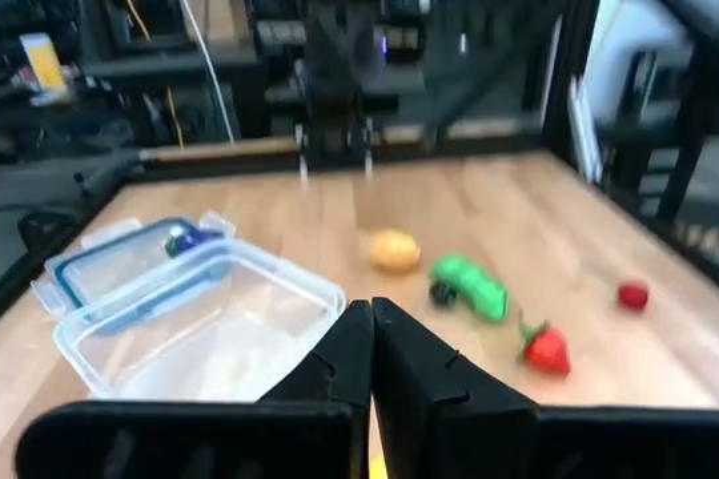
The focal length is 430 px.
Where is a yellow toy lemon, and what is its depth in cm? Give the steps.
Pixel: (394, 248)
Edges: (368, 252), (420, 252)
Apparent size = 420 - 368 = 52 px
Actual size ≈ 5.4 cm
Depth = focal length × actual size / apparent size = 430 × 5.4 / 52 = 44.7 cm
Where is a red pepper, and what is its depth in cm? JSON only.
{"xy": [545, 354], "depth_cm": 32.1}
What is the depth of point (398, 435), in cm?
7.7
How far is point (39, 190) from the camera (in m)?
2.863
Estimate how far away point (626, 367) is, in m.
0.329
